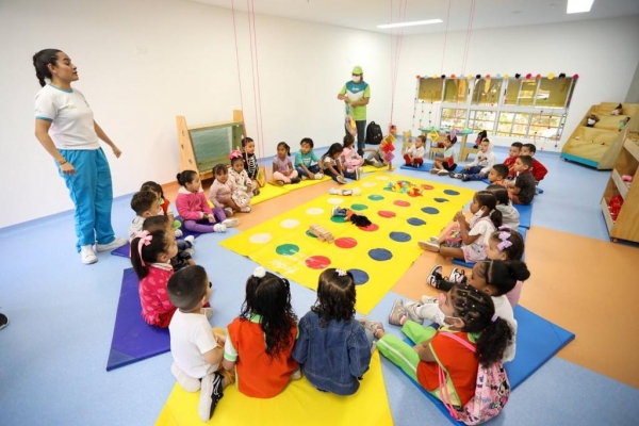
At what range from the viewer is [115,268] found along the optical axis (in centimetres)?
257

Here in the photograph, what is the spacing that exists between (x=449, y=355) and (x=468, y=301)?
25 cm

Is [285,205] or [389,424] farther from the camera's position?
[285,205]

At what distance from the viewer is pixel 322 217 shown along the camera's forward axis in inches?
136

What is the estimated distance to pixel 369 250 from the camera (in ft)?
9.10

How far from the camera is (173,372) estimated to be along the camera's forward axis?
5.06ft

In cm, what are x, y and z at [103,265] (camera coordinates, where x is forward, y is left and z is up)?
(261, 183, -45)

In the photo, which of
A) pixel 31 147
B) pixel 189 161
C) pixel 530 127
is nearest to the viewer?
pixel 31 147

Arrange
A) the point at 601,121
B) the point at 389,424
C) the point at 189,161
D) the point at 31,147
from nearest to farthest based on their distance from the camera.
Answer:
1. the point at 389,424
2. the point at 31,147
3. the point at 189,161
4. the point at 601,121

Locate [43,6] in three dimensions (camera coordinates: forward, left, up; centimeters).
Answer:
(306, 275, 205)

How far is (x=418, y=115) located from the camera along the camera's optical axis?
8242mm

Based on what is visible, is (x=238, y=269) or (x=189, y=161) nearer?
(x=238, y=269)

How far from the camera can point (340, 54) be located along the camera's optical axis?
6699mm

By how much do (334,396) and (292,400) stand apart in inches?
8.1

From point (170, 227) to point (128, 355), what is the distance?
2.44ft

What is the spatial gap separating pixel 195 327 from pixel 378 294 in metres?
1.29

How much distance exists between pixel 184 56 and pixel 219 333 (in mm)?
4065

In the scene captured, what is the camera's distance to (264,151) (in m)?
5.75

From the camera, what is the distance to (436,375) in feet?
4.80

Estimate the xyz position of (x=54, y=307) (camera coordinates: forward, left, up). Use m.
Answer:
(2.14, 1.84, -0.65)

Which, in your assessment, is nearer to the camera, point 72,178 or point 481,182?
point 72,178

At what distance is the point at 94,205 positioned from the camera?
266cm

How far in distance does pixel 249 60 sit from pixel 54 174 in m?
3.26
